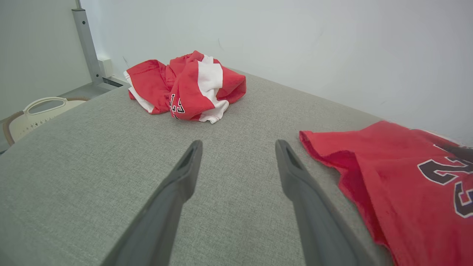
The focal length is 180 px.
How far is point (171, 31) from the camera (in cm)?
65.9
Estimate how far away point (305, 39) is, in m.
0.542
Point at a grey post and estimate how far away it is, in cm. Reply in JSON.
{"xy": [81, 20], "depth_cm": 62.9}
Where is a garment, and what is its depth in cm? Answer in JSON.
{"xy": [191, 88], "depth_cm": 25.3}
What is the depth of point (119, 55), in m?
0.790
